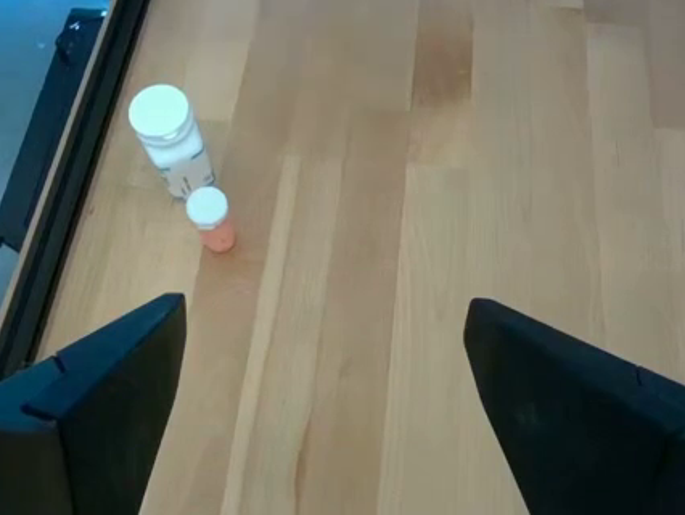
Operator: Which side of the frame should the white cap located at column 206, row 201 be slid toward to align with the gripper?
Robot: right
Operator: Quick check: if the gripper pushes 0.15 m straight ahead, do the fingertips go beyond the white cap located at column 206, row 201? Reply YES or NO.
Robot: NO
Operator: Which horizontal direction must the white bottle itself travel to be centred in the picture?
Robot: right
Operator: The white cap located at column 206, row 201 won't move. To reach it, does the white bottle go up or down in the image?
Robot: down
